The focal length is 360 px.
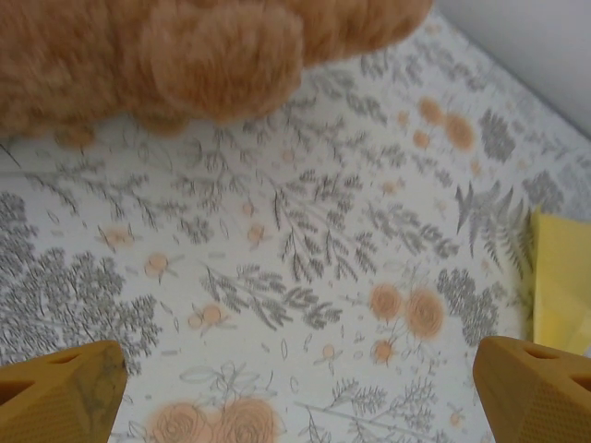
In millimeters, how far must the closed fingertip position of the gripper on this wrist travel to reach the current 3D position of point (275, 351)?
164

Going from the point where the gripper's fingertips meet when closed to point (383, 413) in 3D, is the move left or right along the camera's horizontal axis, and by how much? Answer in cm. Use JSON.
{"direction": "right", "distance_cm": 6.8}

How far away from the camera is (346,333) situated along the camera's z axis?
0.273 meters

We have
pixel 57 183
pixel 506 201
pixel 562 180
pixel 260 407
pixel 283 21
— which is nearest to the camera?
pixel 283 21

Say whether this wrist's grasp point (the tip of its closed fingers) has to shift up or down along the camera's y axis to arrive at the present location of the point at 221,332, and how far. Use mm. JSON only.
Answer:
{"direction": "down", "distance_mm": 37}

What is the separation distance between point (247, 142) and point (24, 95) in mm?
142

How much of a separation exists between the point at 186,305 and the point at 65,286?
0.227 feet

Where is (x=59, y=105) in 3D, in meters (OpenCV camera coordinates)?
(-0.109, -0.055, 0.169)

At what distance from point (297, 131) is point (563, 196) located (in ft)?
1.164

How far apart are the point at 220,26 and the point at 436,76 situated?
30.4 cm

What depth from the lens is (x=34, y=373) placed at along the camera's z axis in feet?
0.242

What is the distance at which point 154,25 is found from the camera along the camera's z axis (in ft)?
0.537

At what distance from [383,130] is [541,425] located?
291mm

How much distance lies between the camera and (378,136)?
12.89 inches

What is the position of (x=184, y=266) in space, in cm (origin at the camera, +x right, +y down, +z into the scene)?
(-6.9, 2.9, 23.4)

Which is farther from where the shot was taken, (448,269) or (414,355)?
(448,269)

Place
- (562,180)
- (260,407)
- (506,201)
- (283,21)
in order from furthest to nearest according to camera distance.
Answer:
1. (562,180)
2. (506,201)
3. (260,407)
4. (283,21)

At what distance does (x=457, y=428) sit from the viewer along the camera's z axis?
0.978 ft

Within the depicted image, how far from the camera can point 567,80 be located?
1.552 ft

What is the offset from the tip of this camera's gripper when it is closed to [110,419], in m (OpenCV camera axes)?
(-0.047, 0.014, -0.005)

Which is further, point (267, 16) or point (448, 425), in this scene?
point (448, 425)

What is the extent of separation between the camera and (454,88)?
15.29 inches

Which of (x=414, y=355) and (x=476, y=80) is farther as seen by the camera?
(x=476, y=80)

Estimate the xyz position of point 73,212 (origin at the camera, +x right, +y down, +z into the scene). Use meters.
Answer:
(-0.129, -0.005, 0.214)

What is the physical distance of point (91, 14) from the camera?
0.529 feet

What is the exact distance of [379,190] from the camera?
31.5 centimetres
